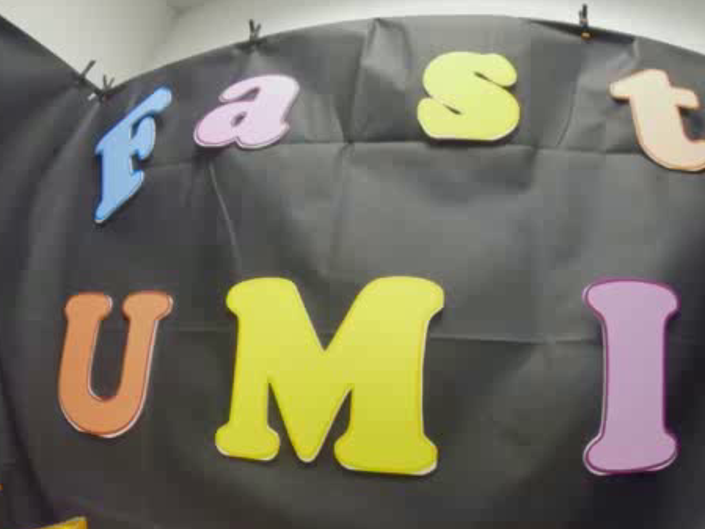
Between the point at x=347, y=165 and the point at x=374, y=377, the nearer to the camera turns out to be the point at x=374, y=377.
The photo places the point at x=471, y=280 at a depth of 0.77 metres.
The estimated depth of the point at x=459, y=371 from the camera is 0.72 metres.
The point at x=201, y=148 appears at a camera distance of 1.02 metres.
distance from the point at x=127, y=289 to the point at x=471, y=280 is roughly 0.65 metres
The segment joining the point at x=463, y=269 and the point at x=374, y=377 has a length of 0.23 metres.
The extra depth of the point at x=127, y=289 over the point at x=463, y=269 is 0.17 metres.
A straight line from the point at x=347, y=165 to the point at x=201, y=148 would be 0.33 metres long.
